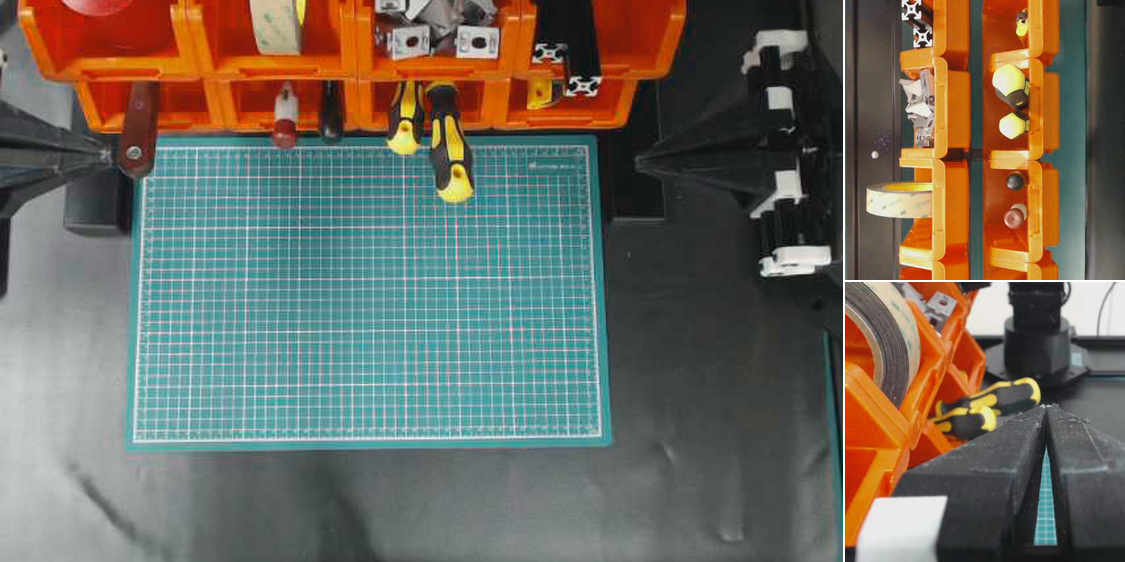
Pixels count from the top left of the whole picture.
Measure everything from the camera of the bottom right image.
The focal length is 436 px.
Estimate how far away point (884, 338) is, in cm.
24.3
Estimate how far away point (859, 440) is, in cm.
21.3
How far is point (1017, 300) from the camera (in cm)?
76.2
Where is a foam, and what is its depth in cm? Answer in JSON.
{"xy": [881, 332], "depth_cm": 24.1}
